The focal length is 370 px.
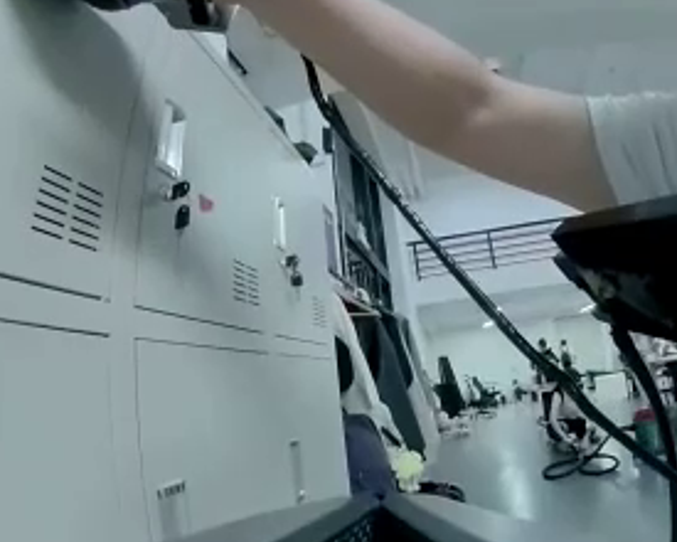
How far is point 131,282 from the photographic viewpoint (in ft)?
1.140

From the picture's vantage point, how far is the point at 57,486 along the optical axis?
0.221 meters

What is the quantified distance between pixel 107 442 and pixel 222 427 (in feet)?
0.552

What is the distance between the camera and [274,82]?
5.721 feet

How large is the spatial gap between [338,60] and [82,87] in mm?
247

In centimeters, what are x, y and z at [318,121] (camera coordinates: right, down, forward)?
(-16.1, -113.7, 278.9)

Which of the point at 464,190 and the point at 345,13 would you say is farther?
the point at 464,190

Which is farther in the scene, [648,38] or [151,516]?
[648,38]

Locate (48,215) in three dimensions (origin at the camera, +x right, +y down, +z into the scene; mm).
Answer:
(-240, -51, 273)

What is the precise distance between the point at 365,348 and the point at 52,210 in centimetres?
146.0

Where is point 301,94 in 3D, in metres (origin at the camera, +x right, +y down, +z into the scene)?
(-0.193, -0.878, 1.801)

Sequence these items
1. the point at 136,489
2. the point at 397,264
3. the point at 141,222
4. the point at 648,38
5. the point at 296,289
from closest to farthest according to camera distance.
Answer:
the point at 136,489, the point at 141,222, the point at 296,289, the point at 648,38, the point at 397,264

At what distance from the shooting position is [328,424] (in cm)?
74.1

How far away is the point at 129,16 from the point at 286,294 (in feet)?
1.592

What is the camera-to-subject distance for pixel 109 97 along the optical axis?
352 mm

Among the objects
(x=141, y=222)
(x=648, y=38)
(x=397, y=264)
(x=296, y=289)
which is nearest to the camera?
(x=141, y=222)

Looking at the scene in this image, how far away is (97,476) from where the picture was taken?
25.6 cm

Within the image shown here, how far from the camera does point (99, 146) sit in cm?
33.4

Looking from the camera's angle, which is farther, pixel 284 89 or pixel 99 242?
pixel 284 89

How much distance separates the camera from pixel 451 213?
6.284 m

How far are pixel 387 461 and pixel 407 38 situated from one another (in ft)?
4.254

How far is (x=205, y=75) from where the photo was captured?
0.532m

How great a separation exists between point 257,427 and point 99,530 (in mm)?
273
